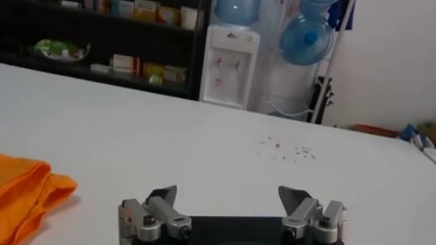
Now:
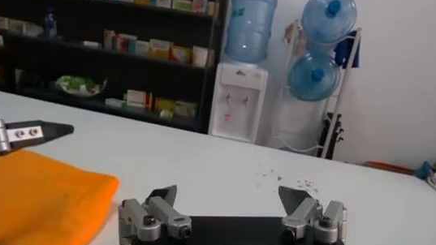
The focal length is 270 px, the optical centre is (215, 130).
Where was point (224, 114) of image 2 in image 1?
[215, 79]
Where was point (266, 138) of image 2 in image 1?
[258, 102]
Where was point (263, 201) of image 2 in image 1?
[263, 169]
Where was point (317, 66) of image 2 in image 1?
[310, 29]
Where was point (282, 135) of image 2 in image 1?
[273, 100]
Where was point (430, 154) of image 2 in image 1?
[415, 116]
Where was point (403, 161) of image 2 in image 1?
[389, 123]
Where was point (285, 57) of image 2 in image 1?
[277, 18]
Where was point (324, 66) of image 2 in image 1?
[317, 29]
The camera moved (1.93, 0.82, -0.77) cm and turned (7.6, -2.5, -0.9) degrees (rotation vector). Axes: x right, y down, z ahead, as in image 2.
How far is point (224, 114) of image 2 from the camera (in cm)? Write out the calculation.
Same point in image 1: (215, 79)
Lens distortion: small
Corrected for the turn = (215, 79) rotated by (-7.6, 2.5, 0.9) degrees = (227, 115)
Parallax in x = 227 - 224 = 3 px, too small to triangulate
Depth by eye ≈ 164.2 cm
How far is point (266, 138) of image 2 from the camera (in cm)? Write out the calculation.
Same point in image 1: (258, 102)
Lens distortion: small
Corrected for the turn = (258, 102) rotated by (-7.6, 2.5, 0.9) degrees = (270, 139)
Parallax in x = 270 - 266 = 4 px, too small to triangulate
Depth by eye ≈ 200.1 cm
